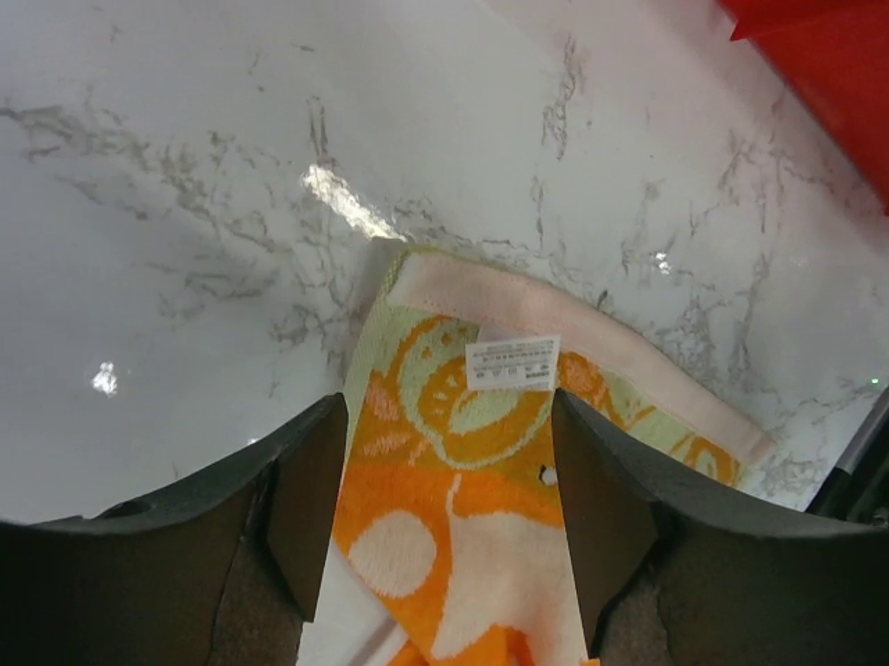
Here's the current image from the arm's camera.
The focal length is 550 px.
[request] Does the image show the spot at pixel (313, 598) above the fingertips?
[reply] No.
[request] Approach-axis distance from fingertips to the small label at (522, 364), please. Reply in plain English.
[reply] Approximately 28 mm.
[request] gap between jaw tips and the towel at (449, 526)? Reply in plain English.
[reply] Looks like 78 mm.
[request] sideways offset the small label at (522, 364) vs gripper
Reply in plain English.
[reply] 25 mm right or so.
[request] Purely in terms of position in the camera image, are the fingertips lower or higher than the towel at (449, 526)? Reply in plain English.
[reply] In the camera image, the fingertips appear higher than the towel at (449, 526).
